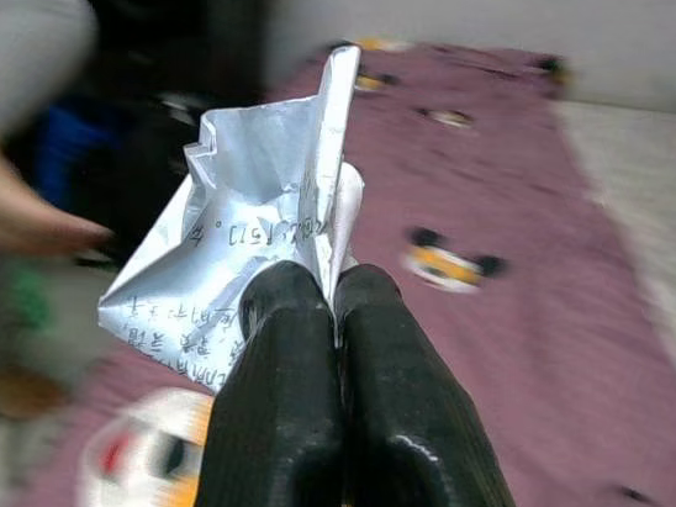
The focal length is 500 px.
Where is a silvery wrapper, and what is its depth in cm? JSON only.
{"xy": [251, 207], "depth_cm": 12.9}
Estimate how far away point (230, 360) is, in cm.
12.1
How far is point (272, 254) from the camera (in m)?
0.12
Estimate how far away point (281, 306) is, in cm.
7.6
